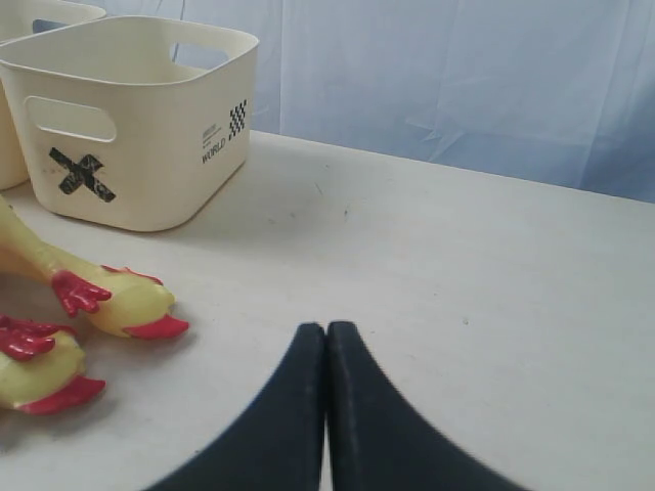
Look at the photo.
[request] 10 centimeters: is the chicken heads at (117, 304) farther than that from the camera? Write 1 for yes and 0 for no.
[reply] 1
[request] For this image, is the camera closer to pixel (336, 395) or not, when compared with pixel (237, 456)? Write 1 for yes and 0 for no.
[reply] 0
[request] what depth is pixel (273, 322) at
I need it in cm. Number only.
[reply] 37.6
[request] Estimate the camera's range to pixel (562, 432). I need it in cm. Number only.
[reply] 31.7
